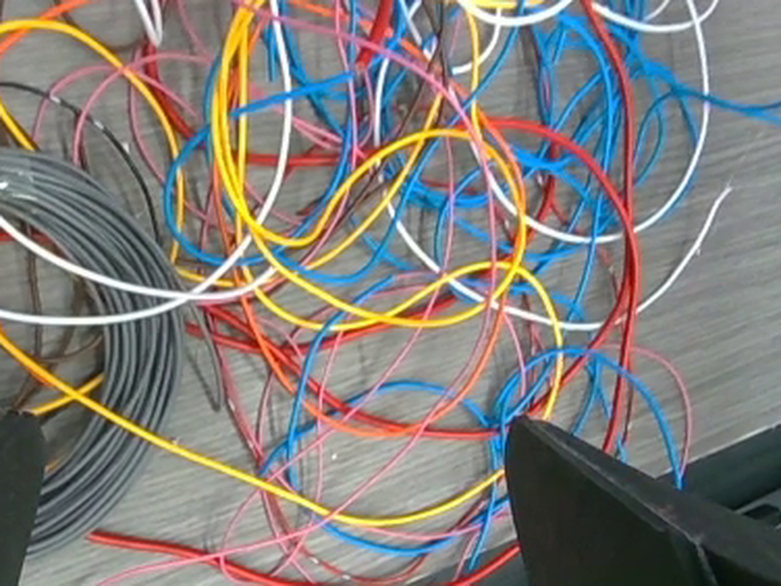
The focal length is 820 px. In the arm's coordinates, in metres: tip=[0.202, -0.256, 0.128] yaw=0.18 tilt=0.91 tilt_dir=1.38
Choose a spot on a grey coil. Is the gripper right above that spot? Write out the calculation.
Grey coil: pixel (42, 192)
Spot straight below the gripper: (134, 384)
Offset right in the image ≈ -0.026 m
Offset up in the image ≈ 0.053 m
Image right, in the arm's axes = (cos(yaw), sin(yaw)) = (cos(0.18), sin(0.18)) = (0.984, 0.179)
Image up, in the arm's axes = (-sin(yaw), cos(yaw)) = (-0.179, 0.984)
Move = offset right × image right + offset up × image up = -0.026 × (0.984, 0.179) + 0.053 × (-0.179, 0.984) = (-0.035, 0.047) m
Target = tip + move = (0.202, -0.256) + (-0.035, 0.047) = (0.167, -0.209) m
Distance to move = √((-0.035)² + 0.047²) = 0.059 m
Lined up (within 0.02 m)? 0.059 ≥ 0.02, so no
